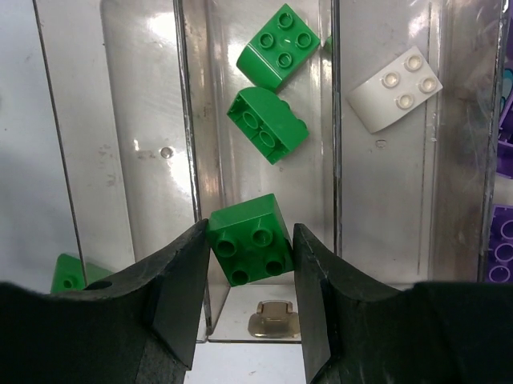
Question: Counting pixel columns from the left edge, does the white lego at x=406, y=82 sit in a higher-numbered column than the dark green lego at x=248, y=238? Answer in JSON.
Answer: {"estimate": "yes"}

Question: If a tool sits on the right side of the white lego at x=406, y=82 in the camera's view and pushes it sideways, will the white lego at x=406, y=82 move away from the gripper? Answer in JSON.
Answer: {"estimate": "no"}

